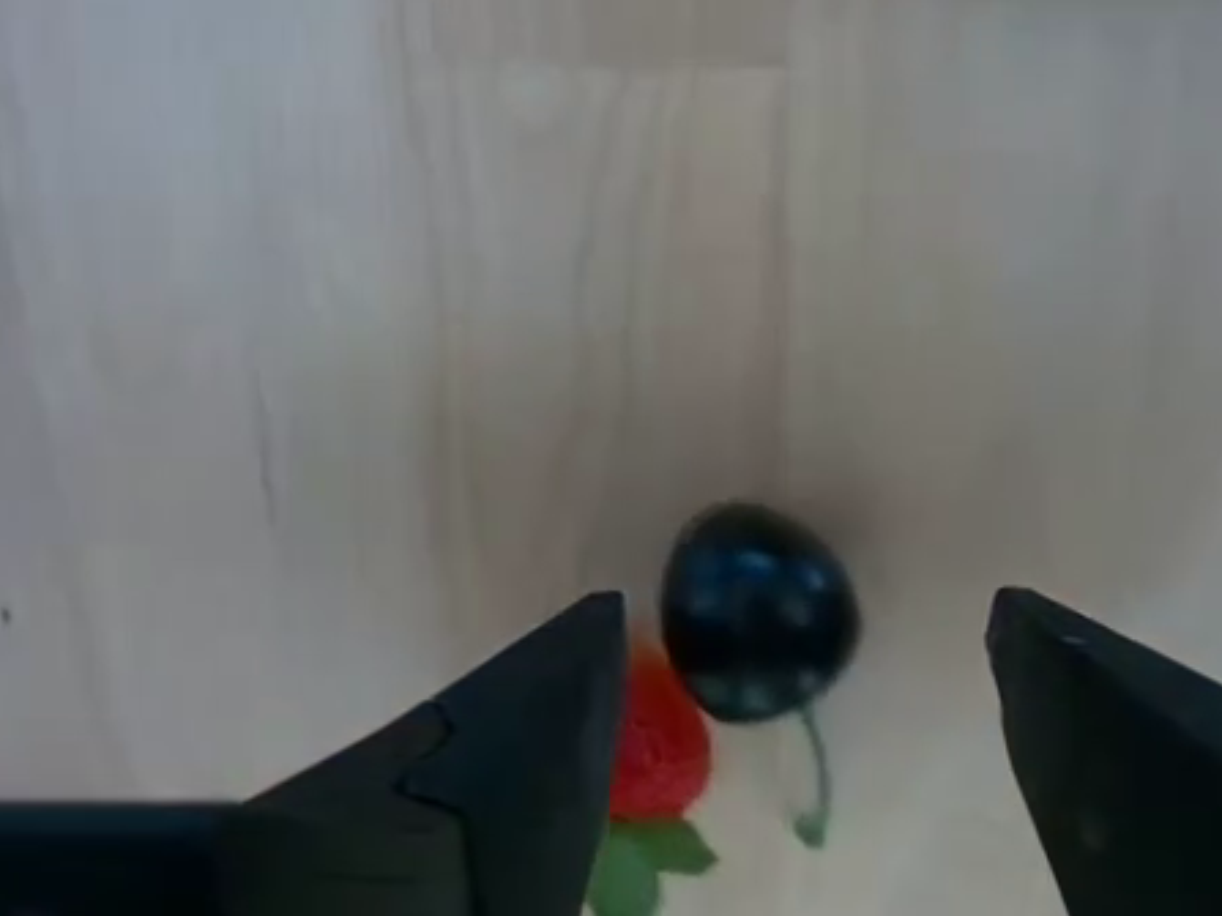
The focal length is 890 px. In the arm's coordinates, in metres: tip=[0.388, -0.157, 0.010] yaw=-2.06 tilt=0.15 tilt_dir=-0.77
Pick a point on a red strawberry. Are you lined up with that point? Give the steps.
Red strawberry: pixel (660, 747)
Spot straight below the gripper: (785, 624)
Gap right in the picture ~ -0.016 m
Gap up in the picture ~ -0.020 m
Picture right, in the arm's axes = (cos(yaw), sin(yaw)) = (cos(-2.06), sin(-2.06)) = (-0.470, -0.883)
Picture up, in the arm's axes = (-sin(yaw), cos(yaw)) = (0.883, -0.470)
Move = gap right * picture right + gap up * picture up = -0.016 * (-0.470, -0.883) + (-0.020) * (0.883, -0.470) = (-0.010, 0.024) m
New position = tip + move = (0.388, -0.157) + (-0.010, 0.024) = (0.378, -0.133) m
Length of the move = sqrt((-0.010)**2 + 0.024**2) = 0.026 m
Lined up (within 0.02 m)? 0.026 >= 0.02, so no
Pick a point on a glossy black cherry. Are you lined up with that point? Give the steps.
Glossy black cherry: pixel (755, 613)
Spot straight below the gripper: (785, 624)
Gap right in the picture ~ -0.003 m
Gap up in the picture ~ 0.002 m
Picture right, in the arm's axes = (cos(yaw), sin(yaw)) = (cos(-2.06), sin(-2.06)) = (-0.470, -0.883)
Picture up, in the arm's axes = (-sin(yaw), cos(yaw)) = (0.883, -0.470)
Move = gap right * picture right + gap up * picture up = -0.003 * (-0.470, -0.883) + 0.002 * (0.883, -0.470) = (0.003, 0.002) m
New position = tip + move = (0.388, -0.157) + (0.003, 0.002) = (0.391, -0.155) m
Length of the move = sqrt(0.003**2 + 0.002**2) = 0.004 m
Lined up (within 0.02 m)? 0.004 < 0.02, so yes
